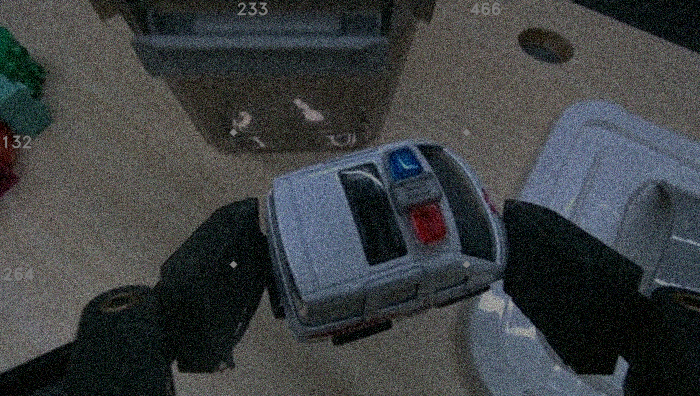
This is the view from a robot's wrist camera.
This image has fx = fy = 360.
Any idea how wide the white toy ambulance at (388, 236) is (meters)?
0.051m.
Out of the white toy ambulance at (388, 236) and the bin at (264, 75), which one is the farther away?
The bin.
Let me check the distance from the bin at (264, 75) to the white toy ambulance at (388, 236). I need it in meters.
0.093m.
